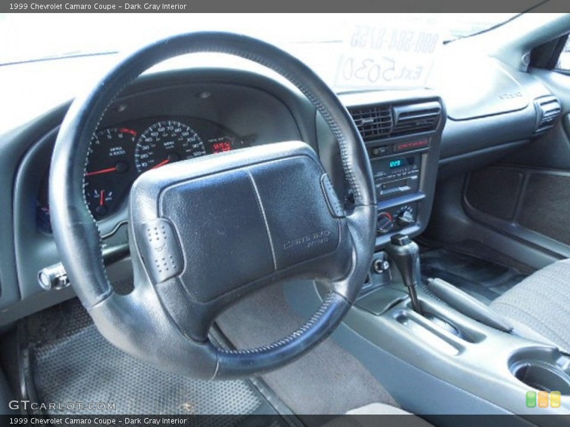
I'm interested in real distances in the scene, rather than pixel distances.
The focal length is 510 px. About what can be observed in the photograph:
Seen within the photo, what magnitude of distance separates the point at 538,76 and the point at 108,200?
1.95m

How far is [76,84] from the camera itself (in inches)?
40.5

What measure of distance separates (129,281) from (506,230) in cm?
178

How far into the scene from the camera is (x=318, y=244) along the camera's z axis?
883 millimetres

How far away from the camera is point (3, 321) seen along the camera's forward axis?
107 cm

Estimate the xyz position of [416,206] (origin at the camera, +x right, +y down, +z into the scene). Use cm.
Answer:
(43, -2, 164)

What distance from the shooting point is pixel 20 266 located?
38.1 inches

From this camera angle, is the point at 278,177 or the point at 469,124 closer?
the point at 278,177

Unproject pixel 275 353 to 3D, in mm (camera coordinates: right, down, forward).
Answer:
(-14, 215, 776)

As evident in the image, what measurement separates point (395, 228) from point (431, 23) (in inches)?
32.0

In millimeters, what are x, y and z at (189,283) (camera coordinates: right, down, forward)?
(-142, 103, 749)

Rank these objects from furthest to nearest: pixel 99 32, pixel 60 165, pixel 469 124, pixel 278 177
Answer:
pixel 469 124 > pixel 99 32 > pixel 278 177 > pixel 60 165

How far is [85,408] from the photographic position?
139 cm

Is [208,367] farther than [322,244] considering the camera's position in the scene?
No

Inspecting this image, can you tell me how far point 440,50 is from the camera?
1.97 m

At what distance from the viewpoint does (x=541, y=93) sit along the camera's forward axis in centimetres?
216

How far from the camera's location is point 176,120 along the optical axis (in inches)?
49.1

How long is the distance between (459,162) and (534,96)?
1.56ft

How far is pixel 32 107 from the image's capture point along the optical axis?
3.06ft

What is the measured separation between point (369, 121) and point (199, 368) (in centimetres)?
89

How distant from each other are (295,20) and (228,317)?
1.03 m

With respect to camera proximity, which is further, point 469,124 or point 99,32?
point 469,124

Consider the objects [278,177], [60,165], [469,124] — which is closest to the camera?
[60,165]
